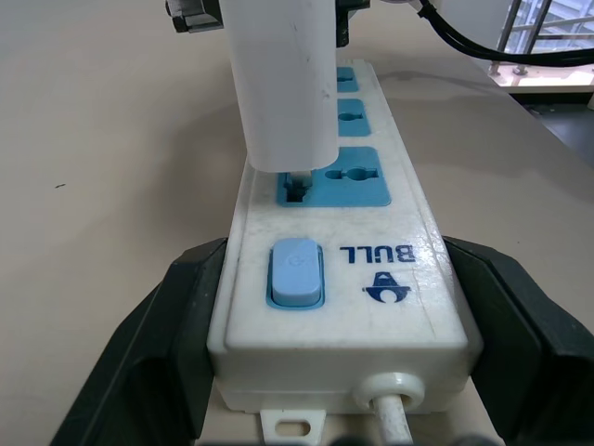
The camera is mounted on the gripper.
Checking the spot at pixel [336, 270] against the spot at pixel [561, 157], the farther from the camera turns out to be the spot at pixel [561, 157].
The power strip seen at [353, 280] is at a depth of 8.4 cm.
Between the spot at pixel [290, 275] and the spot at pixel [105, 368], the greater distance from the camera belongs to the spot at pixel [290, 275].
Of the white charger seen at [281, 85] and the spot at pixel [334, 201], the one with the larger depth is the spot at pixel [334, 201].
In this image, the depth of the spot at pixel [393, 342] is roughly 7.2 cm.
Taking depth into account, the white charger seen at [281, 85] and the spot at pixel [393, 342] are 5.6 cm apart.
